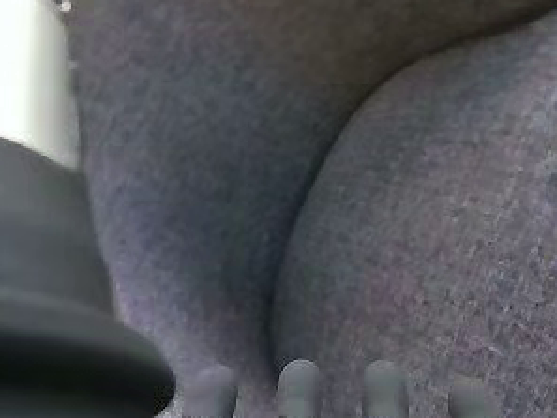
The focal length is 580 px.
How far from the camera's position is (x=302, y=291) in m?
0.75

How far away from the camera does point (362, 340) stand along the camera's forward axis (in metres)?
0.58

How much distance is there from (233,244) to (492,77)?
0.43 metres

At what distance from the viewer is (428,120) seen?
63.8 cm

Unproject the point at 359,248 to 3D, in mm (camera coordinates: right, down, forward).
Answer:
(91, 44, 655)

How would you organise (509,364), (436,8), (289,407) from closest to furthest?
(289,407) < (509,364) < (436,8)

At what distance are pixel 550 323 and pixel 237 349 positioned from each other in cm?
43.2

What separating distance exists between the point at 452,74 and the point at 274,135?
0.949ft

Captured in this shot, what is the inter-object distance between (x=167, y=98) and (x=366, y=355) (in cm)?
45.6

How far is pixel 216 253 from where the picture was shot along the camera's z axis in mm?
834

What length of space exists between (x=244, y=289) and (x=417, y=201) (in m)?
0.33

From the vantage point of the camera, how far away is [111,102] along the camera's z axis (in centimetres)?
82.1

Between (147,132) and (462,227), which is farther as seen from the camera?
(147,132)

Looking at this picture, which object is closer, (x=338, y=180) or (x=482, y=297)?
(x=482, y=297)

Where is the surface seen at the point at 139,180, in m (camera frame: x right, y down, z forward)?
(-0.190, -0.037, 0.817)

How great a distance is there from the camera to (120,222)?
2.631ft

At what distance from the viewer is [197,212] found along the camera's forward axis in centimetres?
83.6

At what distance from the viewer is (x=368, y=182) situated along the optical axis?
2.297ft

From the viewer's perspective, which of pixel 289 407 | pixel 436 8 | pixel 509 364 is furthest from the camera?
pixel 436 8

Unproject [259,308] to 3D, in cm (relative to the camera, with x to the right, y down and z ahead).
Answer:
(-2.9, 14.2, 82.1)

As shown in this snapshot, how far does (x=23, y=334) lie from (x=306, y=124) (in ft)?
2.66

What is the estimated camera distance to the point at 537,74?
51.8 cm

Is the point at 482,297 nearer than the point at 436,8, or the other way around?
the point at 482,297
